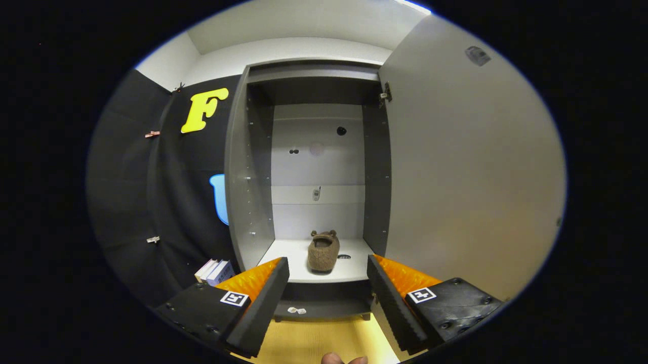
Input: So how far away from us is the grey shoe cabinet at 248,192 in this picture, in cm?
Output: 37.6 cm
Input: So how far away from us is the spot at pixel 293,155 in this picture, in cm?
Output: 56.6 cm
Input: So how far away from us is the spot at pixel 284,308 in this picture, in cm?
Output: 39.5 cm
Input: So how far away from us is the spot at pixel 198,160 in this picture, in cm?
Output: 62.5 cm
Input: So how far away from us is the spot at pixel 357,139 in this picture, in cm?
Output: 57.0 cm
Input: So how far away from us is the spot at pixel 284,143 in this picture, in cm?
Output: 55.9 cm
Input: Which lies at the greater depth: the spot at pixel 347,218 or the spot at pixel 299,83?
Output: the spot at pixel 347,218
